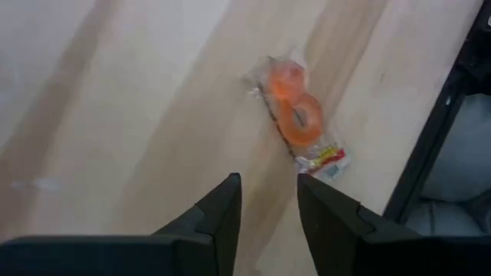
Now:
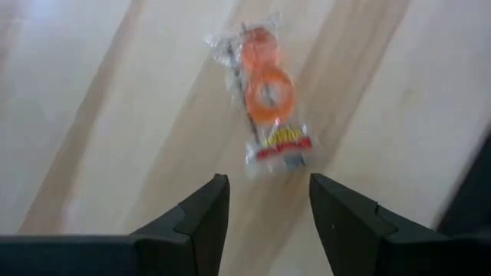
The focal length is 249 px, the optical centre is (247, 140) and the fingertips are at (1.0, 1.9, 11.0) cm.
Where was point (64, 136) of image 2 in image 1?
[39, 90]
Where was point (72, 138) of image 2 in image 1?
[49, 95]
